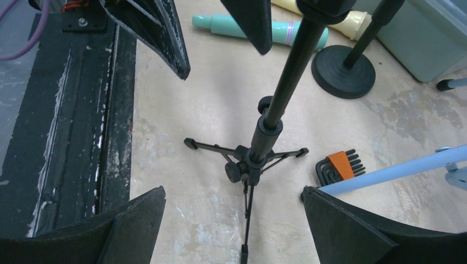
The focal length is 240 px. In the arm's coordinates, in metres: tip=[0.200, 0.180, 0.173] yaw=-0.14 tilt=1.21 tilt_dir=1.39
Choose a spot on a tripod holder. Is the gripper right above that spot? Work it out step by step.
Tripod holder: at (325, 13)
Spot straight below the gripper: (223, 226)
Offset right in the picture: about 0.027 m
Offset up in the picture: about 0.044 m
Picture right, in the arm's axes = (cos(yaw), sin(yaw)) = (cos(-0.14), sin(-0.14)) = (0.990, -0.140)
Picture up, in the arm's axes = (-sin(yaw), cos(yaw)) = (0.140, 0.990)
Move = offset right * picture right + offset up * picture up = 0.027 * (0.990, -0.140) + 0.044 * (0.140, 0.990) = (0.033, 0.040) m
Target = tip + move = (0.200, 0.180) + (0.033, 0.040) = (0.233, 0.220) m
Length of the move = sqrt(0.033^2 + 0.040^2) = 0.052 m
Lined up (within 0.02 m)? 0.052 >= 0.02, so no
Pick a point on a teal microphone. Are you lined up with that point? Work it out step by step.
Teal microphone: at (221, 23)
Spot straight below the gripper: (223, 226)
Offset right in the picture: about -0.009 m
Offset up in the picture: about 0.323 m
Picture right, in the arm's axes = (cos(yaw), sin(yaw)) = (cos(-0.14), sin(-0.14)) = (0.990, -0.140)
Picture up, in the arm's axes = (-sin(yaw), cos(yaw)) = (0.140, 0.990)
Move = offset right * picture right + offset up * picture up = -0.009 * (0.990, -0.140) + 0.323 * (0.140, 0.990) = (0.036, 0.321) m
Target = tip + move = (0.200, 0.180) + (0.036, 0.321) = (0.236, 0.501) m
Length of the move = sqrt(0.036^2 + 0.321^2) = 0.323 m
Lined up (within 0.02 m)? 0.323 >= 0.02, so no
